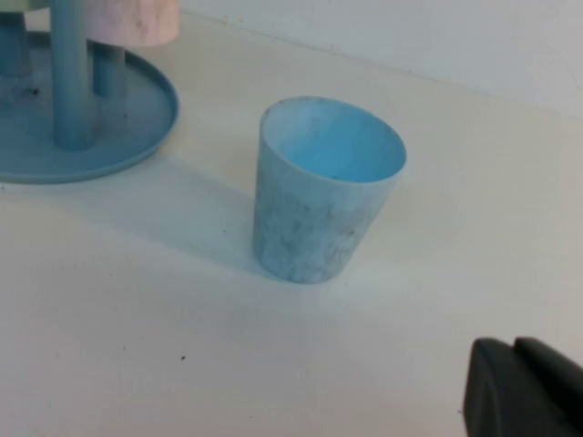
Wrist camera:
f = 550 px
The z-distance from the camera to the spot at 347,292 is 33.6 centimetres.
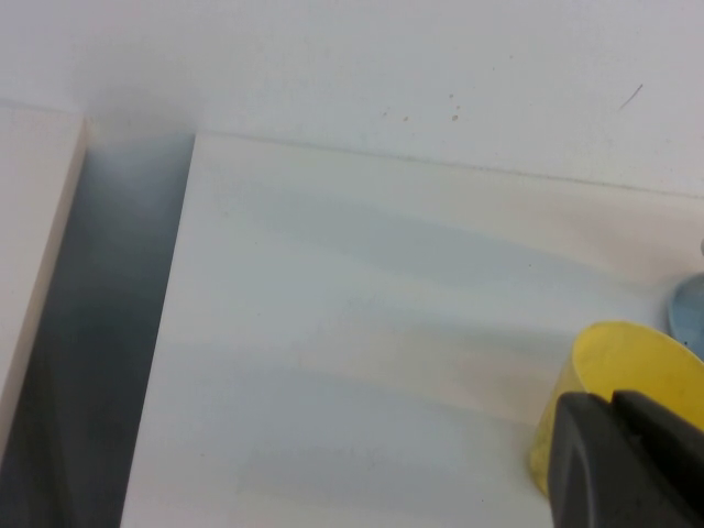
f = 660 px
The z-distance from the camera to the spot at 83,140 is 59.6 centimetres.
